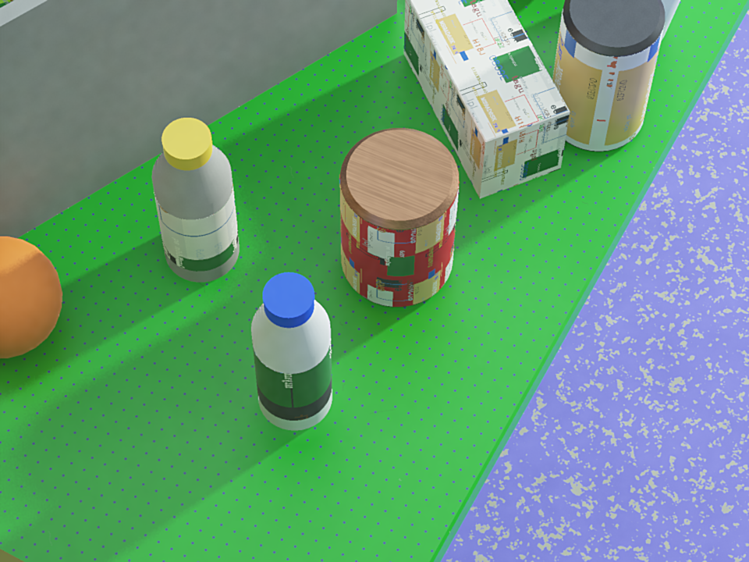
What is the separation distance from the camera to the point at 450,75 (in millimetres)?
1348

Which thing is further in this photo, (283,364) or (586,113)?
(586,113)

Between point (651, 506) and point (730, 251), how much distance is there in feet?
1.073

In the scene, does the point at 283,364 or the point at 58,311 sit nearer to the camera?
the point at 283,364

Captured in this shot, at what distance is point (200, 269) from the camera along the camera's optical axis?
1.339m

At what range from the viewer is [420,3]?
137.5cm

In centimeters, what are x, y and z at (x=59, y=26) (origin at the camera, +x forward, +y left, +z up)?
(122.1, 18.8, 15.2)

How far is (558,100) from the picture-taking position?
52.70 inches

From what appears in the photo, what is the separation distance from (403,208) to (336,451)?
164 millimetres

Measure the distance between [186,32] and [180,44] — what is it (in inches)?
0.42

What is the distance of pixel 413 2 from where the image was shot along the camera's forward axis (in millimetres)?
1375

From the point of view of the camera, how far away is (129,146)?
1.370 metres

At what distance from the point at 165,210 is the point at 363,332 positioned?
0.512 ft

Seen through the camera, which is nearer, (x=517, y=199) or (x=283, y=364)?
(x=283, y=364)

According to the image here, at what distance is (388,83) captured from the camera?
1.431 metres

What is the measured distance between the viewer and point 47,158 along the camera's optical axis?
132.0cm

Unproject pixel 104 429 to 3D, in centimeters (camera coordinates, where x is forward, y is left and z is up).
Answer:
(130.3, 17.2, -9.5)
